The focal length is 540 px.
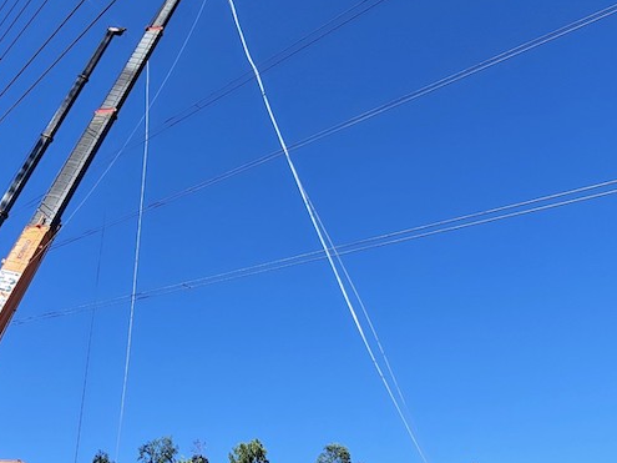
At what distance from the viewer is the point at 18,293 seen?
13114mm

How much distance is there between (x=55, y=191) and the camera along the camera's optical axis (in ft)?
47.8

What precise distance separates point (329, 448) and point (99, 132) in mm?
44596

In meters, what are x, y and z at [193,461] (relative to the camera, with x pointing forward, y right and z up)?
(48.95, -10.40, -20.59)

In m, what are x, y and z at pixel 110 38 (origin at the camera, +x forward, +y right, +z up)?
(19.15, -7.20, 7.04)

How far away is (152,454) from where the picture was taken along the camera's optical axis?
50.6 metres

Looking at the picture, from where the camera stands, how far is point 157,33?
17.4 meters

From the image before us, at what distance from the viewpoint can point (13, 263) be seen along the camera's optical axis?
13207mm

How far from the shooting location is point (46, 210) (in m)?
14.3

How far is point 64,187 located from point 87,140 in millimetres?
1613

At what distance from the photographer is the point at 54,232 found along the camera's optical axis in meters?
14.2

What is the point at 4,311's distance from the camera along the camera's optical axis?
41.3 feet

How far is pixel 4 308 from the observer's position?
12576mm

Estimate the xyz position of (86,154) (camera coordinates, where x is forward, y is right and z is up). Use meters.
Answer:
(14.97, -6.26, 2.21)
